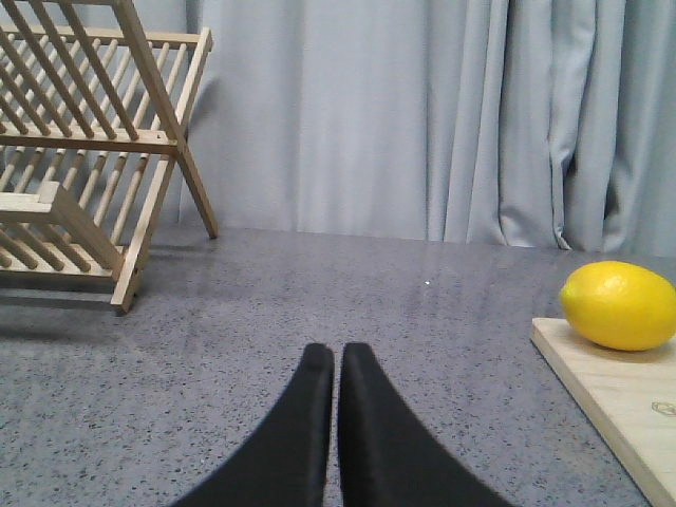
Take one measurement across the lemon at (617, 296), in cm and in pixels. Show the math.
Real size: about 6.3 cm
Edges: (617, 261), (617, 349)
Size in pixels = 349 - 261 = 88 px
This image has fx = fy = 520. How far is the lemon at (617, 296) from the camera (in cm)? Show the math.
Distance = focal length * real size / size in pixels = 520 * 6.3 / 88 = 37.2 cm
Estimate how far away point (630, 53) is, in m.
0.710
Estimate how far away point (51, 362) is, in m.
0.368
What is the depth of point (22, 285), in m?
0.510
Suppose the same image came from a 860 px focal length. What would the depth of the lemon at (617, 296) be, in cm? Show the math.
Distance = focal length * real size / size in pixels = 860 * 6.3 / 88 = 61.6 cm
